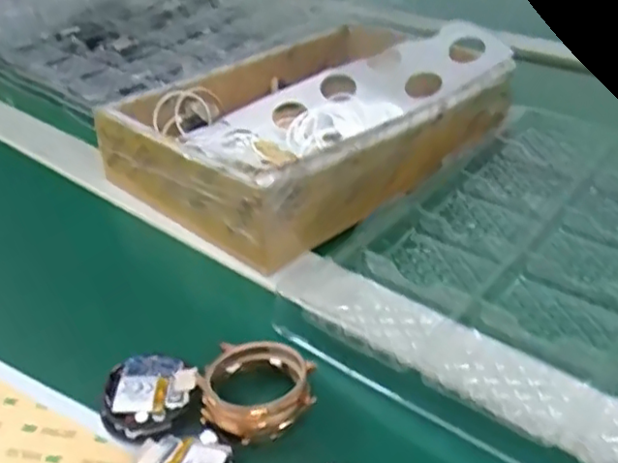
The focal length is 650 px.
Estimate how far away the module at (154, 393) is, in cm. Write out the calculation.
Endpoints: (104, 388), (195, 388)
Actual size ~ 4.2 cm
Size in the image = 195 - 104 = 91 px
Distance = focal length * actual size / size in the image = 650 * 4.2 / 91 = 30.0 cm
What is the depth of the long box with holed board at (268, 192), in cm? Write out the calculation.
Endpoints: (110, 182), (510, 50)
Actual size ~ 32.2 cm
Size in the image = sqrt((510 - 110)**2 + (182 - 50)**2) = 421 px
Distance = focal length * actual size / size in the image = 650 * 32.2 / 421 = 49.7 cm
